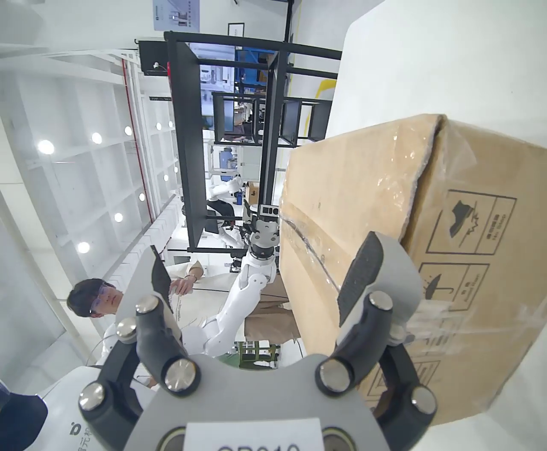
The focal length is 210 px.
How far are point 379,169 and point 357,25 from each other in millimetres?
527

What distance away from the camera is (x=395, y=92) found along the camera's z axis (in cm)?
31.6

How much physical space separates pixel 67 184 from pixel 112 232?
4.364 feet

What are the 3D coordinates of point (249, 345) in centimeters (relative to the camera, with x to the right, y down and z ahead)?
(-24.8, 155.1, 263.5)

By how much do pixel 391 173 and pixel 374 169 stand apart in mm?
17

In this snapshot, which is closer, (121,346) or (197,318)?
(121,346)

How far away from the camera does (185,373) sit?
0.056m

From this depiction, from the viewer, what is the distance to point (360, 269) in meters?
0.088

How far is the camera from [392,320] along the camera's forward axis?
2.67 inches

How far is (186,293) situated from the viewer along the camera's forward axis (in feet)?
3.053

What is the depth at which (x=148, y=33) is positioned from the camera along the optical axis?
2.936 m

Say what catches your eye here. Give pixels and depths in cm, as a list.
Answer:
- box (362, 192): 13.9 cm

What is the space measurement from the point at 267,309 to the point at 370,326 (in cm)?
110.6

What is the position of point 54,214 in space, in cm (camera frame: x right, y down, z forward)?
(-406.7, -19.7, 369.2)

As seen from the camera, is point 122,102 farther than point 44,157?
Yes

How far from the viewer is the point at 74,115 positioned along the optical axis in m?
3.841

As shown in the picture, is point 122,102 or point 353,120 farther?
point 122,102

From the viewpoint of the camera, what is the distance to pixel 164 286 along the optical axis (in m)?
0.095
